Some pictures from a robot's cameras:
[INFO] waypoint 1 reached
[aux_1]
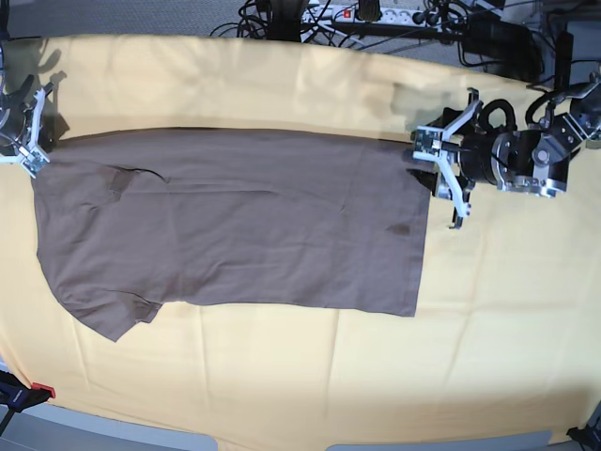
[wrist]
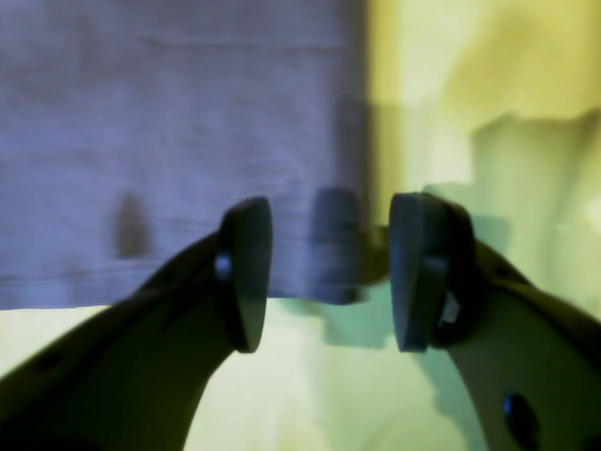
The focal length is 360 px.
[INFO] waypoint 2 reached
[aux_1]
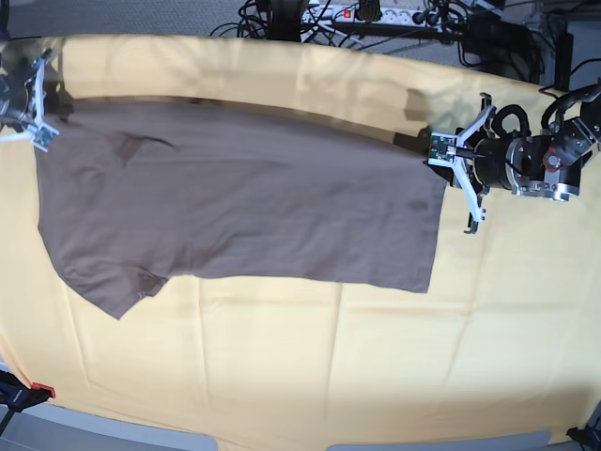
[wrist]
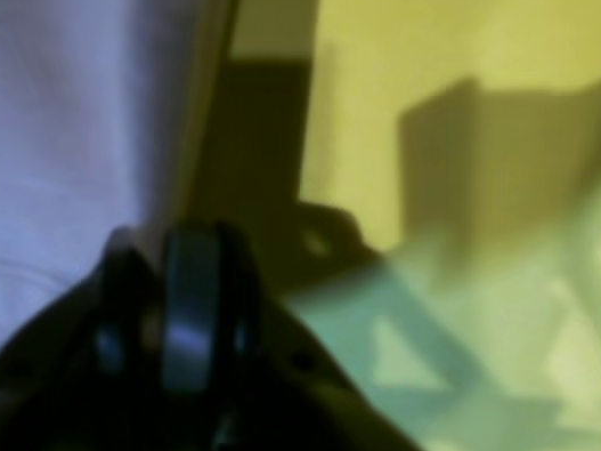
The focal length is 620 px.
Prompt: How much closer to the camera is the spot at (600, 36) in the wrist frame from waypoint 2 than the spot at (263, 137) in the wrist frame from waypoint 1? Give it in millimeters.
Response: 24 millimeters

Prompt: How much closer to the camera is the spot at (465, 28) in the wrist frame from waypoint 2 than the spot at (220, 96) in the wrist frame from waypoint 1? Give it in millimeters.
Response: 27 millimeters

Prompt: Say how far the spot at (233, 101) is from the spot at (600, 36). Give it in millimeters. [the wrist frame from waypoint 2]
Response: approximately 76 millimeters

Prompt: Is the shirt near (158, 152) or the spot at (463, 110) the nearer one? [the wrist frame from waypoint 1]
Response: the spot at (463, 110)

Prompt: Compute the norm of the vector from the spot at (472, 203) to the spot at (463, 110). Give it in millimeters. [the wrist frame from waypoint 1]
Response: approximately 38 millimeters

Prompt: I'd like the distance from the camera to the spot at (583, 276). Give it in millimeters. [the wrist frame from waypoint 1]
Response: approximately 134 millimeters

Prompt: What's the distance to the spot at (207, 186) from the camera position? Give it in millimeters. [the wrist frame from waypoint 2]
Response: approximately 146 millimeters

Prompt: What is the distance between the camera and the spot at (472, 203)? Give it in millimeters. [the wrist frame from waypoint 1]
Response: approximately 144 millimeters

